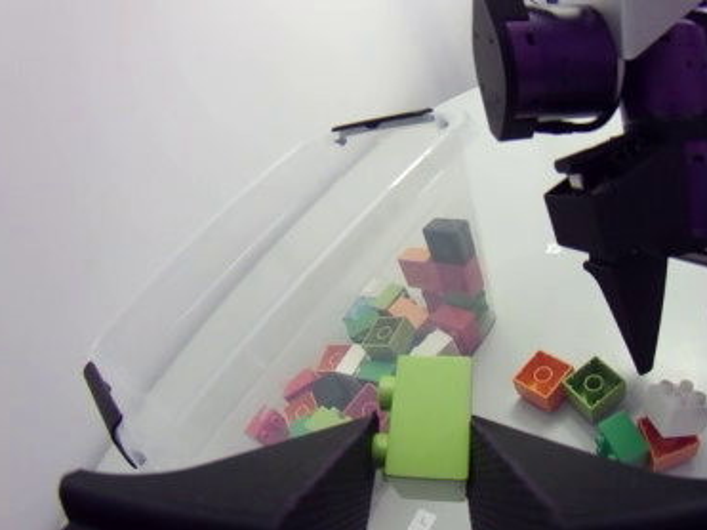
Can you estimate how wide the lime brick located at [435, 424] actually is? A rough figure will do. approx. 2 centimetres
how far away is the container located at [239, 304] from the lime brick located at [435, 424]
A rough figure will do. approx. 29 centimetres
